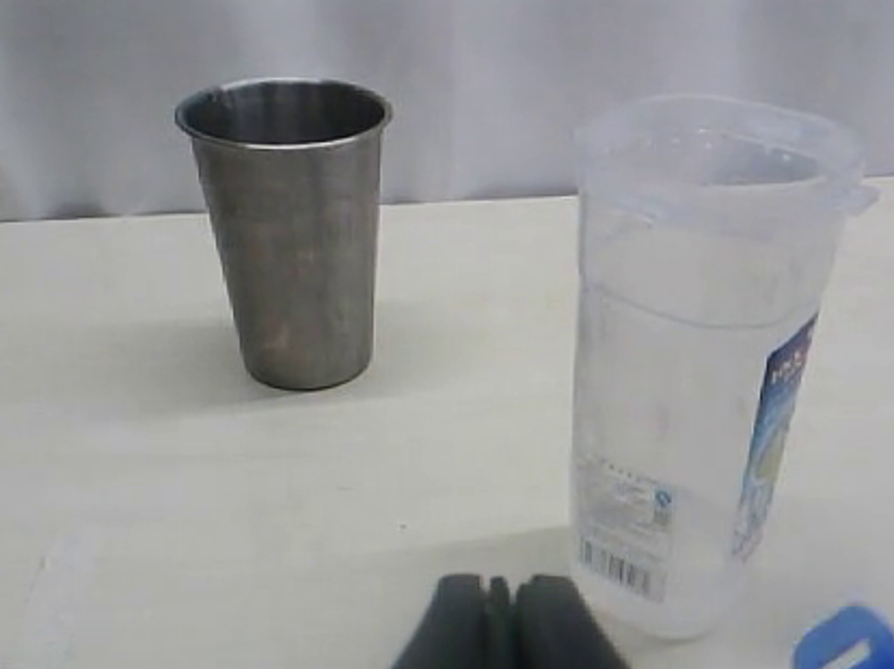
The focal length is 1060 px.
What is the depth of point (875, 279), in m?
0.61
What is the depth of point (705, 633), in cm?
37.3
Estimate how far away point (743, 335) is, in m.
0.28
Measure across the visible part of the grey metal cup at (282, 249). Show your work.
Actual size ≈ 14.0 cm
Edges: (282, 80), (282, 387)
Size in pixels = 387 − 80 = 307 px
